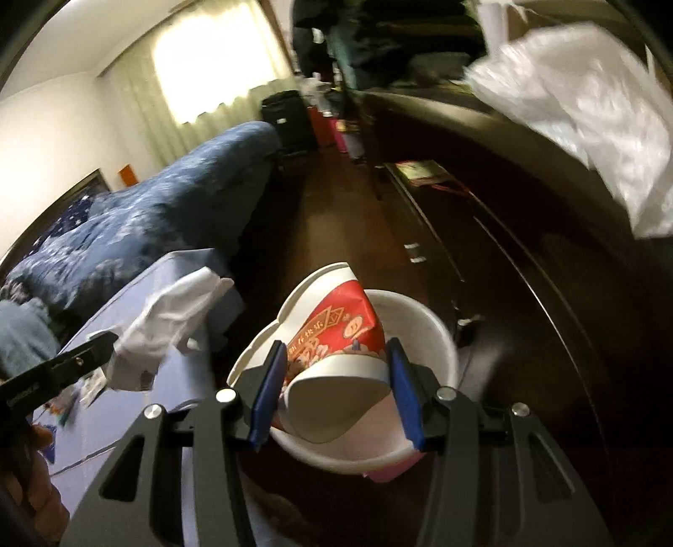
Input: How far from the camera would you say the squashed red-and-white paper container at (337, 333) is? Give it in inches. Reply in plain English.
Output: Roughly 4.4 inches.
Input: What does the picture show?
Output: A gripper holds a crumpled red-and-white paper container above a round white bin in a bedroom, with a blue-covered bed on the left and dark furniture on the right.
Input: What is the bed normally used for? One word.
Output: Sleeping
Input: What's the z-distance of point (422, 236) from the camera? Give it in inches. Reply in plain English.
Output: I'd say 22.9 inches.
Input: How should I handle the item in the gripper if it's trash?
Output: Release it over the bin below.
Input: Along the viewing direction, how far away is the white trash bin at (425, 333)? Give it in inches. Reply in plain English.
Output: 11.7 inches.
